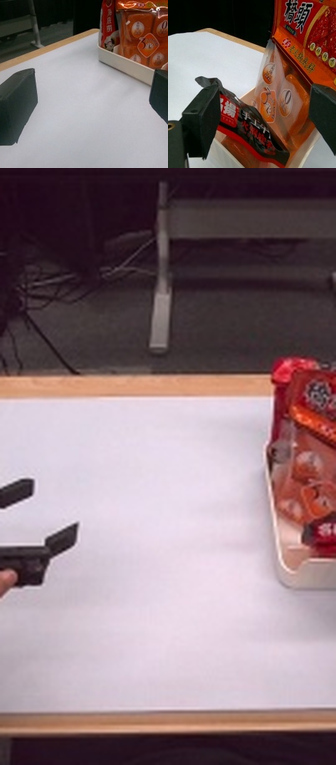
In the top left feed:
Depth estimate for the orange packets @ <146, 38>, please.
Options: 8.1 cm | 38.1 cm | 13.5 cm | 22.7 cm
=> 38.1 cm
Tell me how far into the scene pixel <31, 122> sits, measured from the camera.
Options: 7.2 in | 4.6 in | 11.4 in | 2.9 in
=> 11.4 in
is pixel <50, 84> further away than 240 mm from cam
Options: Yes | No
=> Yes
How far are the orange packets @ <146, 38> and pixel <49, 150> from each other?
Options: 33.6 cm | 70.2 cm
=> 33.6 cm
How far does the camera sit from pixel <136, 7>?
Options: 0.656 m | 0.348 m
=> 0.348 m
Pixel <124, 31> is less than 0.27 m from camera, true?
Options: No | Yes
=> No
